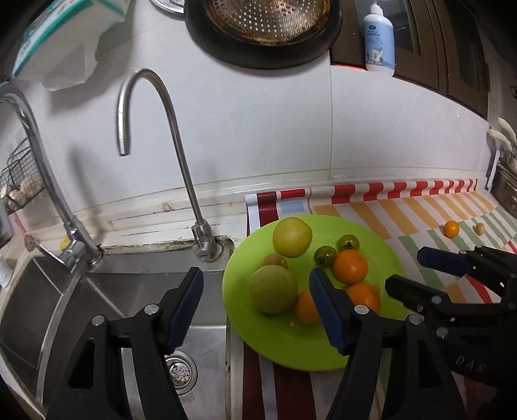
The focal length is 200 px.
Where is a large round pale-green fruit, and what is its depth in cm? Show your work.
Position in the image: (273, 288)
Endpoints: (250, 295), (296, 282)
Span in the image = √((296 − 250)² + (295 − 282)²) = 48 px
Physical span ≈ 4.6 cm
Distance from the camera = focal length × physical span / span in the image = 200 × 4.6 / 48 = 19.2 cm
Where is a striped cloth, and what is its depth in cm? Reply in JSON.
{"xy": [406, 213], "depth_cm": 30.1}
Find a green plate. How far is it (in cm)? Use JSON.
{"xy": [293, 344], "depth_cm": 15.5}
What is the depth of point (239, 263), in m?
0.237
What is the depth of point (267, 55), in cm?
19.6
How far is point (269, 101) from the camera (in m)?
0.259
